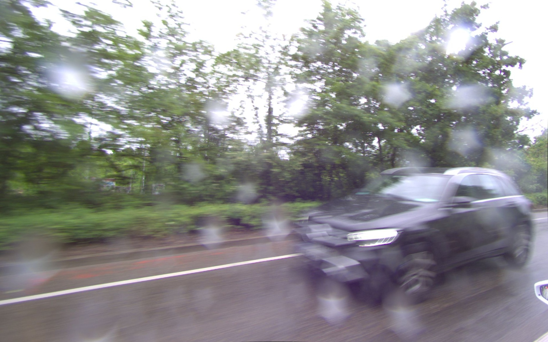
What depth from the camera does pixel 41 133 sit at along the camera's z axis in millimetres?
7033

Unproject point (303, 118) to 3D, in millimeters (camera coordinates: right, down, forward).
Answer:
(861, -1620, 8765)

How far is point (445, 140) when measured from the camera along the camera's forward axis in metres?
11.1

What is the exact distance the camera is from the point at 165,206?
251 inches

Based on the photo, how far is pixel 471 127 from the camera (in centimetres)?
934

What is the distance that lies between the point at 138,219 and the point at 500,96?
14156mm

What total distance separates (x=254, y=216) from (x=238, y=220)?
368mm

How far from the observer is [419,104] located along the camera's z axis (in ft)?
31.3

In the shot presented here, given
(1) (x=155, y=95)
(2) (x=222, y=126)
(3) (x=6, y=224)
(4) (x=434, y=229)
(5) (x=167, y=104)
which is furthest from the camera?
(2) (x=222, y=126)

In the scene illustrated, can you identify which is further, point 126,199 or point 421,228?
point 126,199

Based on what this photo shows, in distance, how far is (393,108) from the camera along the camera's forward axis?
9.26m

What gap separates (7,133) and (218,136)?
455 centimetres

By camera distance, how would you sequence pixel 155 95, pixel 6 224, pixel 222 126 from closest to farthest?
pixel 6 224, pixel 155 95, pixel 222 126

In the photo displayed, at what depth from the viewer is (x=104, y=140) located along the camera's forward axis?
884 centimetres

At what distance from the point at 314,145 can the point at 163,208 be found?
5.17 metres

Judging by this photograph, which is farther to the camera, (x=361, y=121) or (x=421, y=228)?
(x=361, y=121)

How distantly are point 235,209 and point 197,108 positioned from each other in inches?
129

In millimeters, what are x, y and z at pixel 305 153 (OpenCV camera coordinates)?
(866, -555, 8184)

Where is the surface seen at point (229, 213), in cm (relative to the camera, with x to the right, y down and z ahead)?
(-110, 92, 656)

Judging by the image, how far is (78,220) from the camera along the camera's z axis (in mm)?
4887

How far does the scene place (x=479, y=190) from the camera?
4.79 meters

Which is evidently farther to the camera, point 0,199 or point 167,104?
point 167,104

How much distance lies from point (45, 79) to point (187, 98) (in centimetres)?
316
